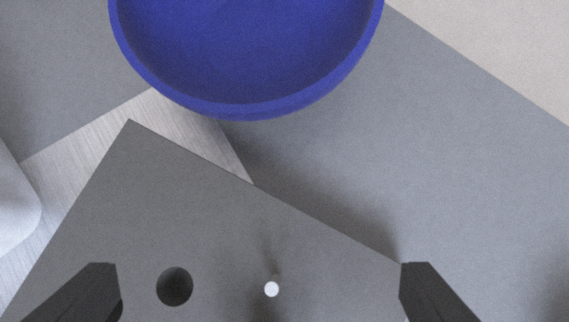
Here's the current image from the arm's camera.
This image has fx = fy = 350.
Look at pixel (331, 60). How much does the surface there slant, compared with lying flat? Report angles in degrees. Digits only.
45
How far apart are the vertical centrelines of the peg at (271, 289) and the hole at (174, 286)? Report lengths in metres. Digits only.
0.052
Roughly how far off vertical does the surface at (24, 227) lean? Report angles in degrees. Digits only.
0
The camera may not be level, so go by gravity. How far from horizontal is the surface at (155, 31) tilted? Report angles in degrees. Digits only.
54
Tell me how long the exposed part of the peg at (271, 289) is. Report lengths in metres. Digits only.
0.031
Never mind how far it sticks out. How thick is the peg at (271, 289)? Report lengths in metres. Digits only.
0.006
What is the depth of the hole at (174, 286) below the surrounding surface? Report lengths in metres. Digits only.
0.024
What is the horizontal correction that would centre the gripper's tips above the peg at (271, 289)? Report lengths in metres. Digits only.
0.009
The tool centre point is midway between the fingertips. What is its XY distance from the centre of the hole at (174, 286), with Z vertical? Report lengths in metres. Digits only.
0.053
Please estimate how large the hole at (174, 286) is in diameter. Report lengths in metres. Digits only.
0.020
